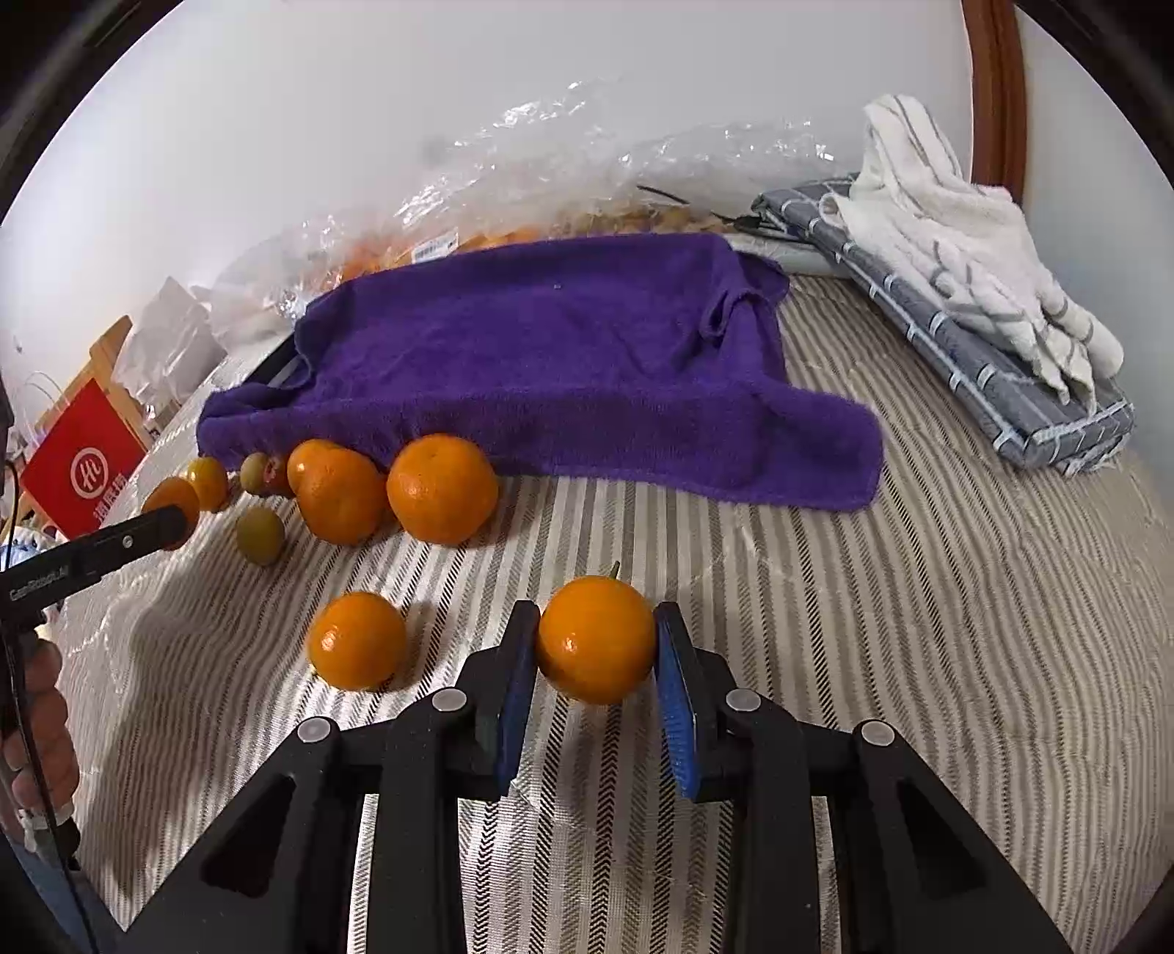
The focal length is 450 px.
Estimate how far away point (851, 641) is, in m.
0.121
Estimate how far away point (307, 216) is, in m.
0.420
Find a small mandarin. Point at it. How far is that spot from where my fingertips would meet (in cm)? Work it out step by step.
Where the fingertips would meet: pixel (599, 622), depth ≈ 12.9 cm
Small mandarin: pixel (596, 638), depth ≈ 9.8 cm
Forward = object depth - fingertip depth = 9.8 - 12.9 = -3.1 cm
Right of the fingertips ≈ -0.1 cm
Down from the fingertips ≈ -0.5 cm
Distance = √(forward² + right² + down²) = √((-3.1)² + (-0.1)² + (-0.5)²) = 3.1 cm
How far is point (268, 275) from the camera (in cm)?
37.0
